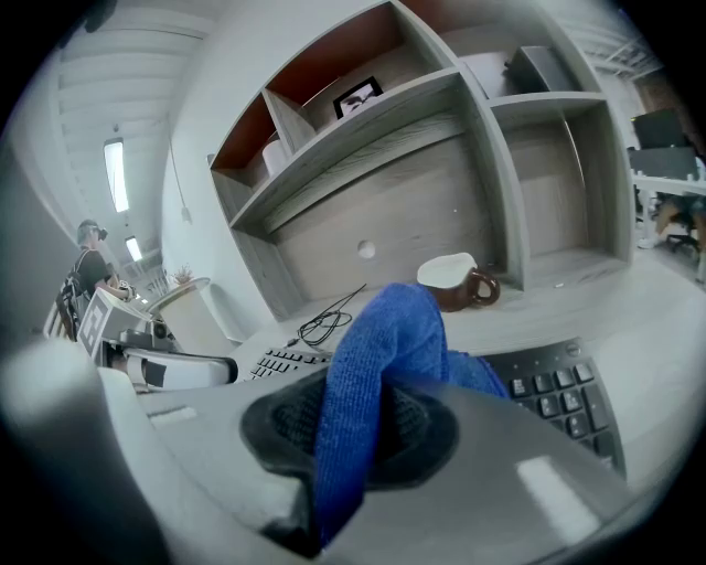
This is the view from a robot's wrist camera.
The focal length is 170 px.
Is the surface at 346,424 further back in the scene than the surface at 391,233? Yes or no? no
Find the distance between the surface at 303,136 and the camera. About 29.2 centimetres.
I'd like the distance from the camera to the surface at 426,254. The surface at 426,254 sits about 36.9 centimetres away.
Length of the straight line joining the surface at 231,171 and the surface at 426,254? Looks like 66.2 centimetres.
Along the viewing direction, how far away is the surface at 383,301? The surface at 383,301 sits about 10.2 centimetres away.
From the camera's point of view, is the surface at 342,209 more than 90 centimetres away? Yes or no? no
Need depth of the surface at 231,171 from the camera. 42.4 centimetres or so.
